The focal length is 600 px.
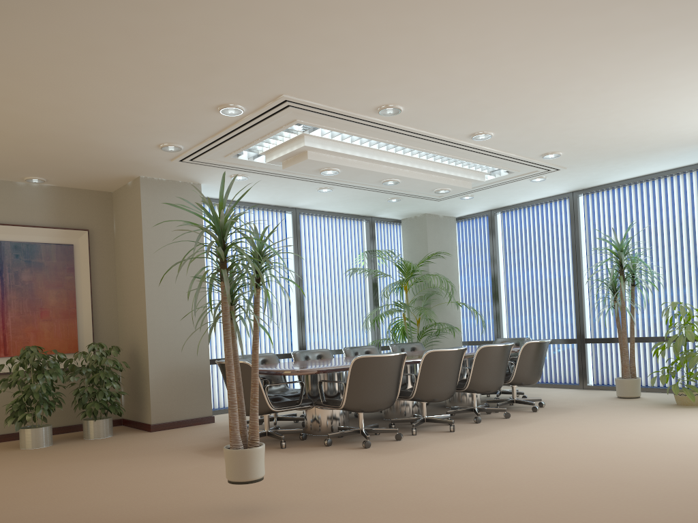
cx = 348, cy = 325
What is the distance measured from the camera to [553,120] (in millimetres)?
5909

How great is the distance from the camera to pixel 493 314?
10604 mm

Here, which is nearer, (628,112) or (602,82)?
(602,82)

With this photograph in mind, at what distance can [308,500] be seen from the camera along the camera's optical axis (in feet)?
12.7

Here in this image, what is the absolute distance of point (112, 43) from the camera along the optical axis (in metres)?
3.94

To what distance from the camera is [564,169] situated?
7804 millimetres

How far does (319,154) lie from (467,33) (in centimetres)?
248

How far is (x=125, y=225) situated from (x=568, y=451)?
5766 millimetres

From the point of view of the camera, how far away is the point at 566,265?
944cm

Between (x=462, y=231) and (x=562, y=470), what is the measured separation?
7.32 meters

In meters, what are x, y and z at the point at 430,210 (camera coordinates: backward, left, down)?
(-10.18, -1.38, -1.94)

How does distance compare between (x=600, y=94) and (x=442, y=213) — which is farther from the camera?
(x=442, y=213)

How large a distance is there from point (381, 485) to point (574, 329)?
6276 mm

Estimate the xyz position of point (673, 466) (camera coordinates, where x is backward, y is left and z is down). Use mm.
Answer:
(-4278, -2312, 1003)

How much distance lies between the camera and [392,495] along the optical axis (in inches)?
153

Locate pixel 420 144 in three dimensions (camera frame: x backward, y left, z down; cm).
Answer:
(-644, -77, -195)

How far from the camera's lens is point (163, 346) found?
23.7 ft

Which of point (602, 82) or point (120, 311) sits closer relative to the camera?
point (602, 82)

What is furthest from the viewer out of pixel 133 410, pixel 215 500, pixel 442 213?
pixel 442 213

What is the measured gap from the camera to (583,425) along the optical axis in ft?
20.0

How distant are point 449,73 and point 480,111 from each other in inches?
37.8

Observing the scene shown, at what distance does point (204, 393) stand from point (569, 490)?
495cm

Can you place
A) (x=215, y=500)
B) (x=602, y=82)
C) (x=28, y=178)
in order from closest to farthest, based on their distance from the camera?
(x=215, y=500) < (x=602, y=82) < (x=28, y=178)
